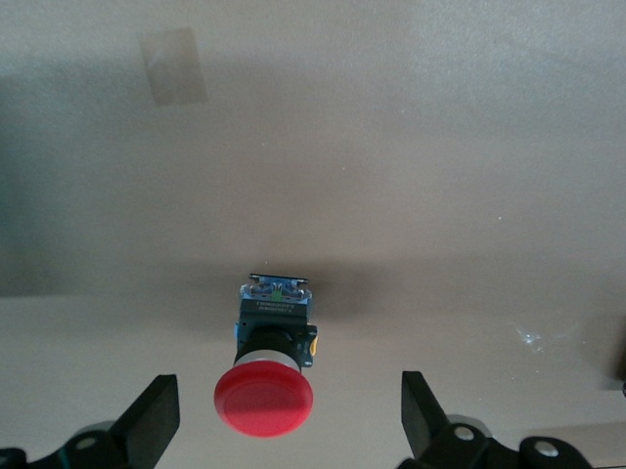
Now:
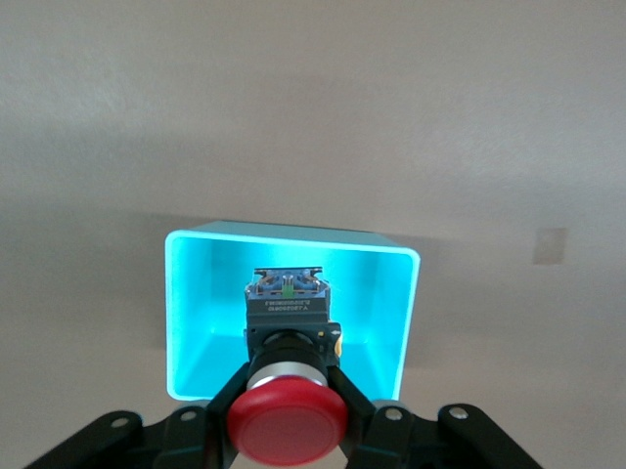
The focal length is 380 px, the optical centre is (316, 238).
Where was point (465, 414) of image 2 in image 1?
on the gripper
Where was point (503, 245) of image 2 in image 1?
[89, 78]
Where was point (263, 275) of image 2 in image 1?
moved
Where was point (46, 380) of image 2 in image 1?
out of view
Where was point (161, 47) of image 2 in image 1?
out of view
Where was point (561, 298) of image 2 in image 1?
[230, 162]
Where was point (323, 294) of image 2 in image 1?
moved
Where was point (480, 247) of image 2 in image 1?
[50, 86]
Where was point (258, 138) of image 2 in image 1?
out of view
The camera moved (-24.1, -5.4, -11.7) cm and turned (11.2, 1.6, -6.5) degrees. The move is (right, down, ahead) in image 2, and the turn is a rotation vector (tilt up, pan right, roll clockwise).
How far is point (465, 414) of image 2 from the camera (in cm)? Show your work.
Match in image 1: it moves with the camera, so can't triangulate
Depth by eye ≈ 10.3 cm
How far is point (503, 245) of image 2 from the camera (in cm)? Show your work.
Match in image 1: (89, 78)
Lens distortion: small
Corrected for the turn = (89, 78) rotated by (-11.2, -1.6, 6.5) degrees = (105, 134)
Parallax in x = 105 − 503 = -398 px
Pixels from centre = 105 − 316 = -211 px
Depth = (focal length × move right − pixels from centre × move ahead) ÷ parallax = (380 × (-24.1) − (-211) × (-11.7)) ÷ (-398) = (-9158 − 2468.7) ÷ (-398) = -11626.7 ÷ (-398) = 29.2 cm
